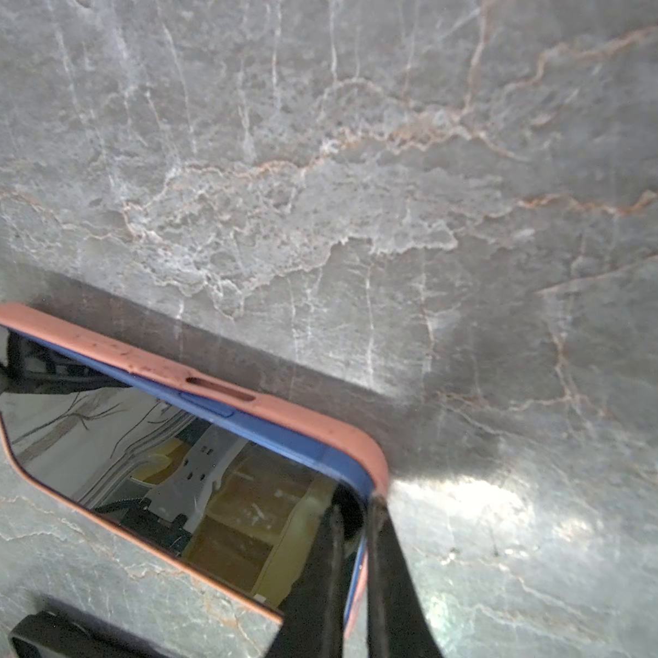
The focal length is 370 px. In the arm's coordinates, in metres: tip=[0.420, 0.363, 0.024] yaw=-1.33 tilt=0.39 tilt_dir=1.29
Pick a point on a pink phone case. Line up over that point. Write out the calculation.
Pink phone case: at (13, 316)
Going straight down, the gripper lands at: (368, 483)
Offset right in the image ≈ -0.121 m
Offset up in the image ≈ 0.040 m
Image right, in the arm's axes = (cos(yaw), sin(yaw)) = (cos(-1.33), sin(-1.33)) = (0.238, -0.971)
Image up, in the arm's axes = (-sin(yaw), cos(yaw)) = (0.971, 0.238)
Move = offset right × image right + offset up × image up = -0.121 × (0.238, -0.971) + 0.040 × (0.971, 0.238) = (0.010, 0.127) m
Goal = tip + move = (0.420, 0.363) + (0.010, 0.127) = (0.430, 0.490) m
Distance to move = √(0.010² + 0.127²) = 0.127 m
Lined up before moving (within 0.02 m)? 0.127 ≥ 0.02, so no
